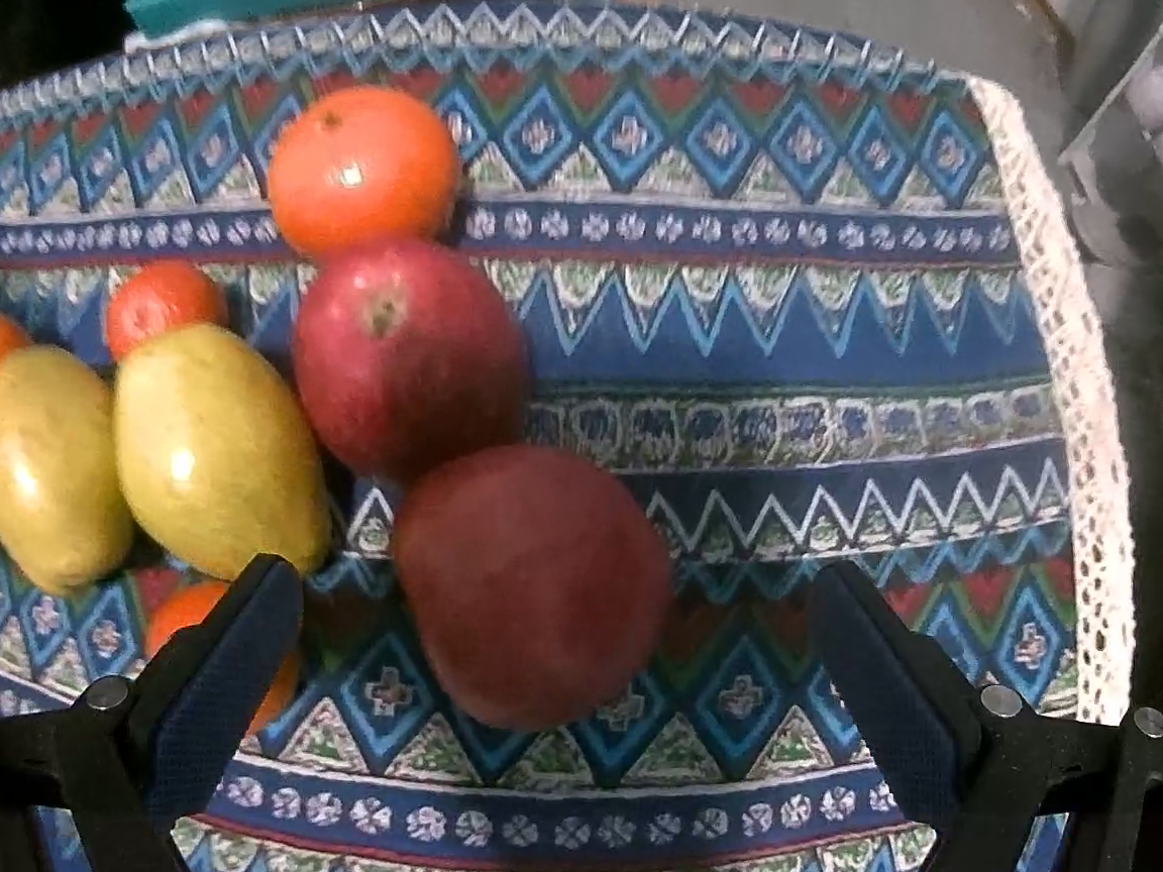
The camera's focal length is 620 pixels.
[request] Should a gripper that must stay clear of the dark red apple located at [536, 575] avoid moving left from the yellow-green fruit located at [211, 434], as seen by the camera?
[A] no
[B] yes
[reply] A
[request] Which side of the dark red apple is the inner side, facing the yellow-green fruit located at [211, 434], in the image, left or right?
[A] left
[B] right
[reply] A
